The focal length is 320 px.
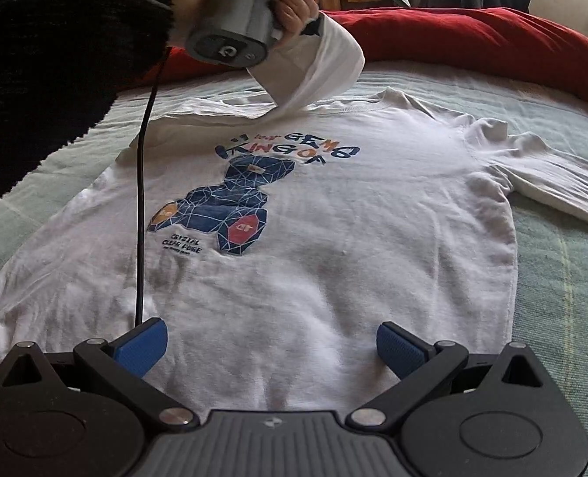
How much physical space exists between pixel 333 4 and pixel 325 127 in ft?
5.371

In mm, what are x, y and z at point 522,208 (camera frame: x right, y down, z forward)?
(183, -25, 213)

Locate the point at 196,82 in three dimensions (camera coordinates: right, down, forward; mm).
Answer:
(-233, -384, 706)

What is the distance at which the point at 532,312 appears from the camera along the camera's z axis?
0.494 ft

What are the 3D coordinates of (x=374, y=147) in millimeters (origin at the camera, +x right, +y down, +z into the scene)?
(75, -84, 287)

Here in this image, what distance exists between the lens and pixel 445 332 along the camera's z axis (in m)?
0.151

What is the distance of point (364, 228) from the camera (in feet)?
0.689

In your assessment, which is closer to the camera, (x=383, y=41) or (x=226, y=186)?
(x=226, y=186)

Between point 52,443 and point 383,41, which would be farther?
point 383,41

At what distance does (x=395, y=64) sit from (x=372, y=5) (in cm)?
123.4

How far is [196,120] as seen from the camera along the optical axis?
37.8 centimetres

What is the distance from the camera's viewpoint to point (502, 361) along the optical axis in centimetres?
7.1

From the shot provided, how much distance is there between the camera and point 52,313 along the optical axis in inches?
7.33

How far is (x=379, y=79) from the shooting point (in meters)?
0.486

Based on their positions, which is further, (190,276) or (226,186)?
(226,186)

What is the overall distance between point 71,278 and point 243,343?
160 millimetres

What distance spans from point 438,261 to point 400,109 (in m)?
0.251

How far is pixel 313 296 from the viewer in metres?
0.177

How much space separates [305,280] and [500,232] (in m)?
0.136

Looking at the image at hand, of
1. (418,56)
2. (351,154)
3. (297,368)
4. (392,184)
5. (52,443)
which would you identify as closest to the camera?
(52,443)

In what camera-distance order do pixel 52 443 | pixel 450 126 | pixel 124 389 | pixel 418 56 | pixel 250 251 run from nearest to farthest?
pixel 52 443
pixel 124 389
pixel 250 251
pixel 450 126
pixel 418 56

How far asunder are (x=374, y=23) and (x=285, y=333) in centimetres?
66.3

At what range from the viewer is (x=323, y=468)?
4.3 cm
